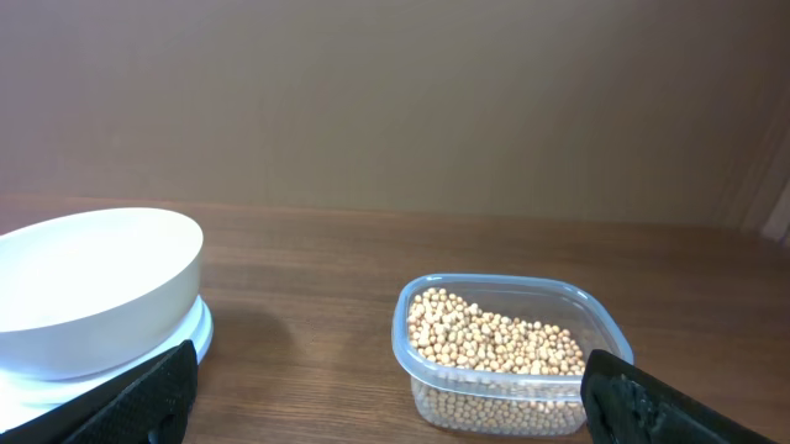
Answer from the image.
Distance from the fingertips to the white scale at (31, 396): twelve inches.
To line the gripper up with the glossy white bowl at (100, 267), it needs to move ten inches to the left.
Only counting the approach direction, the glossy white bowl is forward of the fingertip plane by nine inches.
